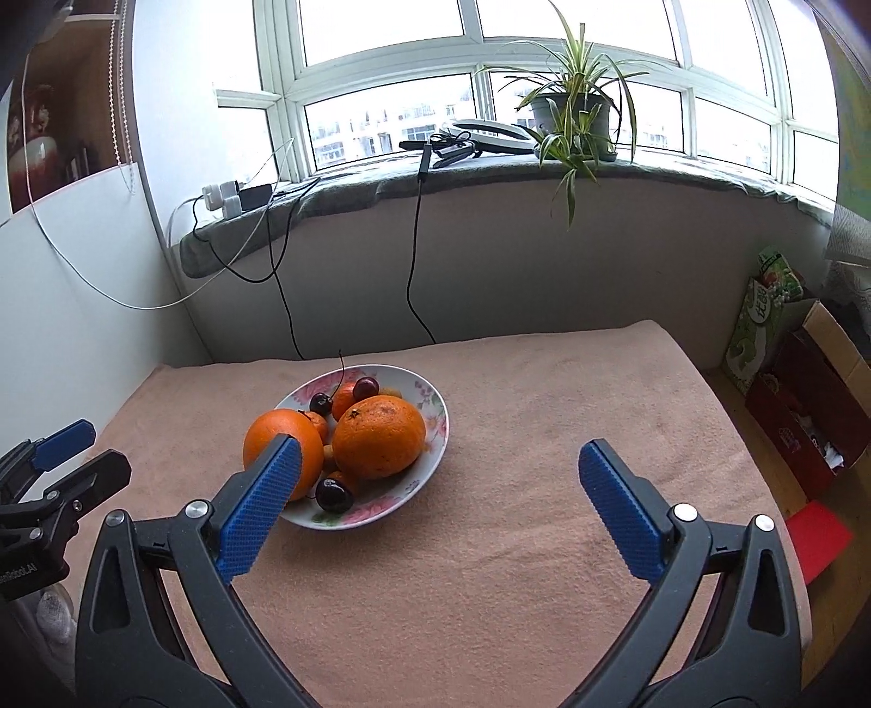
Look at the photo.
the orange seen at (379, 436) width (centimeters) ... 7.0
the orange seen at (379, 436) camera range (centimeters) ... 22.1
